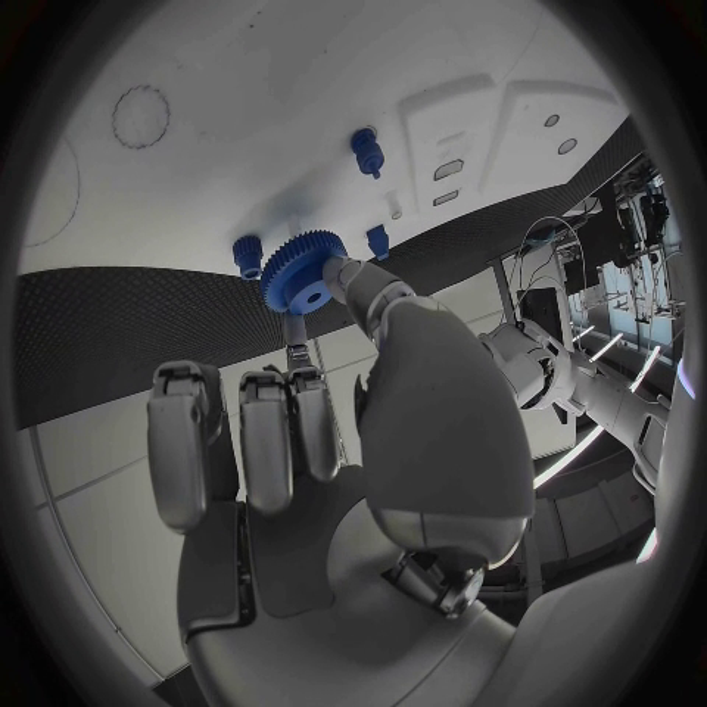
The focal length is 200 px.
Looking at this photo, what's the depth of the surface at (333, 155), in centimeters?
9.0 cm.
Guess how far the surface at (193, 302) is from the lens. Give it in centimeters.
17.8 cm.
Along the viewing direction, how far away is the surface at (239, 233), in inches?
4.6 in.
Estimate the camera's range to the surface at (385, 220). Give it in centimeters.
17.7 cm.
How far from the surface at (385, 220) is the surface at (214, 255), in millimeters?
155 mm.
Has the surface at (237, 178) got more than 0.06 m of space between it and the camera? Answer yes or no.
Yes.
